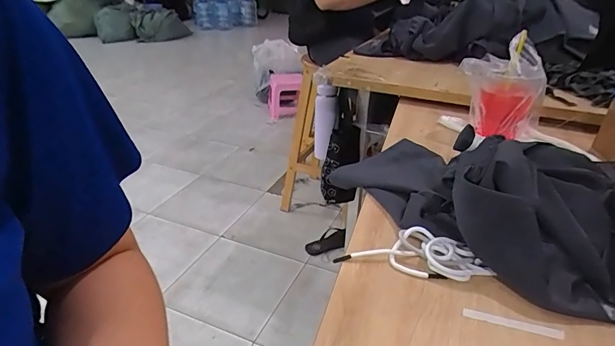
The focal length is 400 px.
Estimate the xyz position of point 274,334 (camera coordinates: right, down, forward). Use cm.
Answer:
(-10.6, 52.5, 131.6)

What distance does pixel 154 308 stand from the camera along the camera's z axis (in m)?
0.301

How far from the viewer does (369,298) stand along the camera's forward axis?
17.68 inches

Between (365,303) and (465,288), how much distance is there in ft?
0.413

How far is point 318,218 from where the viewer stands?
1905 millimetres

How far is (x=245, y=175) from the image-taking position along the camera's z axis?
2.225 meters

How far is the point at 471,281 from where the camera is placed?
47.9 cm

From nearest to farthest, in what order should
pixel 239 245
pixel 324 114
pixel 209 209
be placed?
pixel 324 114
pixel 239 245
pixel 209 209

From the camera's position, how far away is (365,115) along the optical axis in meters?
1.331

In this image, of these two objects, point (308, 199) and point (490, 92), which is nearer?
point (490, 92)

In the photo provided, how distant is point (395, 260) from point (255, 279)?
1.134 metres

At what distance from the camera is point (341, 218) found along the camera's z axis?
6.097 feet

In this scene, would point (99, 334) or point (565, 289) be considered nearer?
point (99, 334)

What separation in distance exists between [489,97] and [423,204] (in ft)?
1.209

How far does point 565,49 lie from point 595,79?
0.101 metres

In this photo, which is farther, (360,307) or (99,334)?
(360,307)

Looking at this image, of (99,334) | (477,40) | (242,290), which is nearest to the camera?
(99,334)

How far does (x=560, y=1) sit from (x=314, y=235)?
1.198 m

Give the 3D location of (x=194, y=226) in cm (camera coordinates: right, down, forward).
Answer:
(-51.4, 24.2, 183.4)

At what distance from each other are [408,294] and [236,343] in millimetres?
968

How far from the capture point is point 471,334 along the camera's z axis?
42.2 cm

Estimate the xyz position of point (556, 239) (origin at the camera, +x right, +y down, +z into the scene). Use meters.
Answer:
(0.286, 0.076, 0.464)

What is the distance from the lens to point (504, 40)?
1073mm
